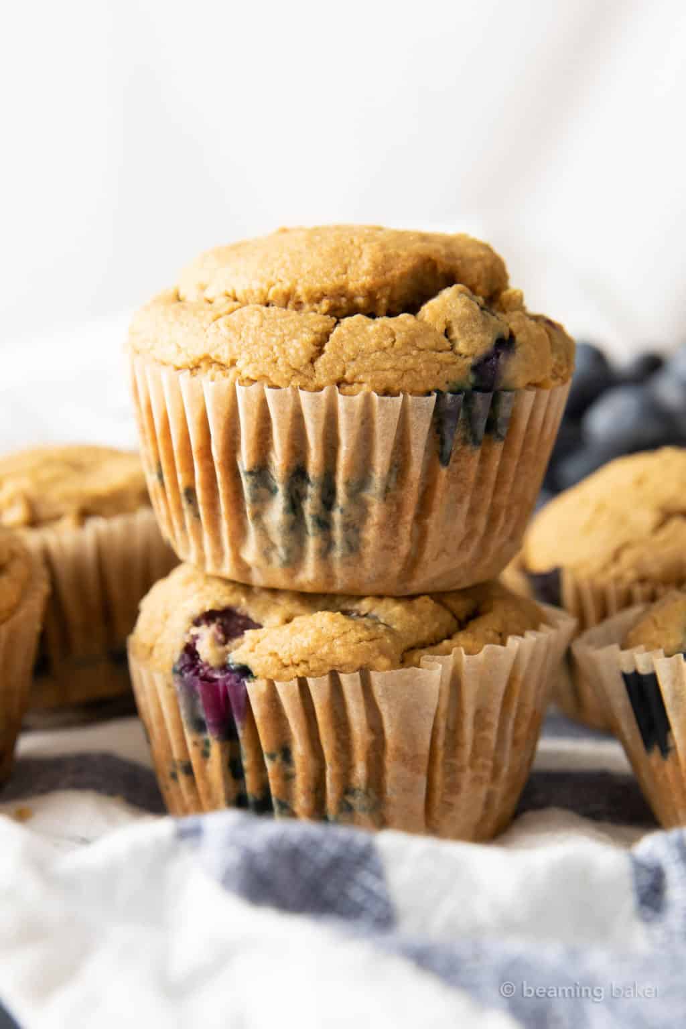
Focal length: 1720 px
What's the depth of the stack of two muffins at (347, 531) in this frame? No need to be exact.
10 in
If you measured the stack of two muffins at (347, 531) with a tape, what would you get along its longest side? No need to be exact.
3 in
From this vantage point, how far off is the dark blue blueberry at (213, 682)? No need to be exact.
10 in
check: width of the dark blue blueberry at (213, 682) < 0.9 in? Reply YES or NO.
YES
